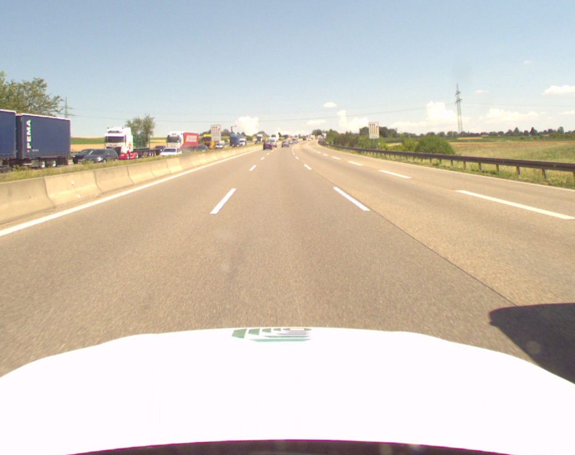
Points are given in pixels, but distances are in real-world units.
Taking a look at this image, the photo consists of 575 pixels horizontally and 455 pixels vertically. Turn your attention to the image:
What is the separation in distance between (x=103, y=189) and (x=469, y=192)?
11568mm

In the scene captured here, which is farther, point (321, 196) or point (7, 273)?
point (321, 196)

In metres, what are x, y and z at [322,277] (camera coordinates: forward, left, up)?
(5.89, -0.40, -0.54)

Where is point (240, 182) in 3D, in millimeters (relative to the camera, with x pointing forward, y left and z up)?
(19755, 1905, 1843)

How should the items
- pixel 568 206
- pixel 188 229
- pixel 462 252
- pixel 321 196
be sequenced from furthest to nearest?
pixel 321 196 > pixel 568 206 > pixel 188 229 > pixel 462 252

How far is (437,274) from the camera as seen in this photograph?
5.89 meters

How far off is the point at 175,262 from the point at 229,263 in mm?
730

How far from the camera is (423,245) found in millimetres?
7450

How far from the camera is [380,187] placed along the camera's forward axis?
1731cm

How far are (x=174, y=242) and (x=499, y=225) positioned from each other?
19.3 feet

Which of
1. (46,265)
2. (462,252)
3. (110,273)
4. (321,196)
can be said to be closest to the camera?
(110,273)

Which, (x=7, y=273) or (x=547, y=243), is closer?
(x=7, y=273)

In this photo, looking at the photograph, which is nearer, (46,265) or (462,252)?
(46,265)

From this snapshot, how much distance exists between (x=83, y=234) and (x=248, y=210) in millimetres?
4139

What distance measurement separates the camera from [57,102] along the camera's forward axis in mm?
69786

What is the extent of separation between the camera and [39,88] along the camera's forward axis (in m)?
69.2

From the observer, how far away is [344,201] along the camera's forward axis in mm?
13057

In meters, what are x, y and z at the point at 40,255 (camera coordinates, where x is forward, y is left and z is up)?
(7.04, 3.54, -0.37)

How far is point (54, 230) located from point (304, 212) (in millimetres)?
5188

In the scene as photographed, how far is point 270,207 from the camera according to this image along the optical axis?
12112mm

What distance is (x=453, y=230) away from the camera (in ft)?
29.0

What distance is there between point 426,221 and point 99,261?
20.5 ft

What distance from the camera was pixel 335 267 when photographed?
6298 millimetres
